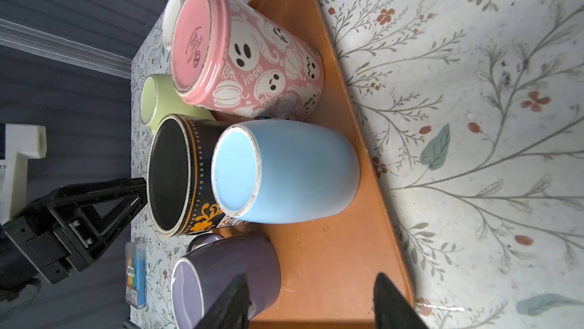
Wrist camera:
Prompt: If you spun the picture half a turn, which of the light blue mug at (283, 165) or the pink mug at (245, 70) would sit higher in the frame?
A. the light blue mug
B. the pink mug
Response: A.

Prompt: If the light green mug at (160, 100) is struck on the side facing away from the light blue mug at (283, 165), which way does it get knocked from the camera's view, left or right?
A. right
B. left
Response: A.

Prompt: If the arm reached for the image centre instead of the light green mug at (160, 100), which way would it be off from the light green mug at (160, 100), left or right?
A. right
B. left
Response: A.

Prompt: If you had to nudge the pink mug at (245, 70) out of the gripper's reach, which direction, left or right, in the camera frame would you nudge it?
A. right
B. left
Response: B.

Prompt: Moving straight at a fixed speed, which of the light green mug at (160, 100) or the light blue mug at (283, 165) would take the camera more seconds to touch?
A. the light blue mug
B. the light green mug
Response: B.

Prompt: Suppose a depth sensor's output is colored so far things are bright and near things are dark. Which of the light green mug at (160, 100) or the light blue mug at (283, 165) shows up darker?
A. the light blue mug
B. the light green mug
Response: A.

